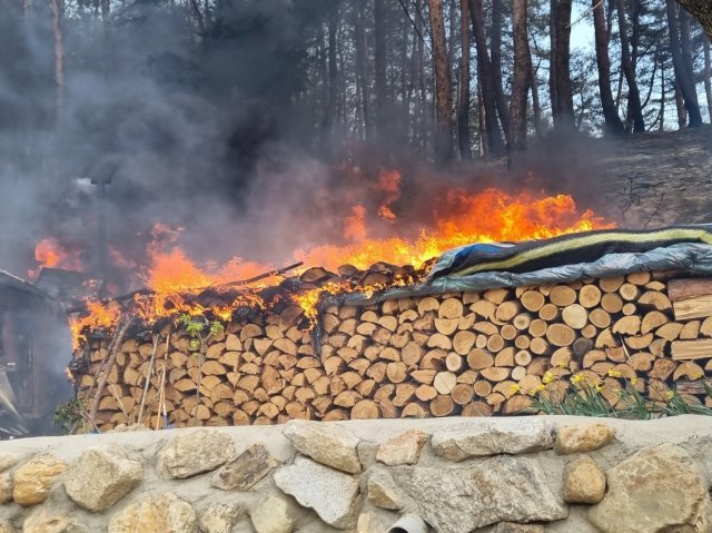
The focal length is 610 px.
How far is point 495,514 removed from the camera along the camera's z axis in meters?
1.76

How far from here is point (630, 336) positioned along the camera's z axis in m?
4.55

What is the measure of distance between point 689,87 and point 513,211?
331 inches

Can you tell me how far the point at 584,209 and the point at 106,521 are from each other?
8428 millimetres

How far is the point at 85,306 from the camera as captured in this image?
6359 millimetres

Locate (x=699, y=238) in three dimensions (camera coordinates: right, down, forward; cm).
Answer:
(248, -20, 444)

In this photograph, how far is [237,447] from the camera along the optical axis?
2137mm

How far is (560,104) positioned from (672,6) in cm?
481

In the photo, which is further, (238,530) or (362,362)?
(362,362)

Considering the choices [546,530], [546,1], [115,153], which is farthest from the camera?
[546,1]

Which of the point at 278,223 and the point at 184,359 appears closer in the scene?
the point at 184,359

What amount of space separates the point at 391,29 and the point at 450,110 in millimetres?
10728

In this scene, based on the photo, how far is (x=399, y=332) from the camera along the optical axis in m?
5.15

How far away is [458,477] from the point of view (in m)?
1.85

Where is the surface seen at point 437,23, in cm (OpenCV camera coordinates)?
(129, -384, 971)

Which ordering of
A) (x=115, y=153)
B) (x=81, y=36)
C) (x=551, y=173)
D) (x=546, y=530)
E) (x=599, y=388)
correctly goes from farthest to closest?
(x=81, y=36)
(x=115, y=153)
(x=551, y=173)
(x=599, y=388)
(x=546, y=530)

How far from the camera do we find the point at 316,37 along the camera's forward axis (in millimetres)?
16281

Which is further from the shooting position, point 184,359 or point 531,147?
point 531,147

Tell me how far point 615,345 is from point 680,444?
9.71 ft

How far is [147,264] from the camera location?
10.5 meters

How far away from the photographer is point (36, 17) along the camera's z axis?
45.7 feet

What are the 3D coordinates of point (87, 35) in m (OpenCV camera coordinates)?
(-7.14, -6.15, 16.33)

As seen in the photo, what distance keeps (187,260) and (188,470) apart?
830 centimetres
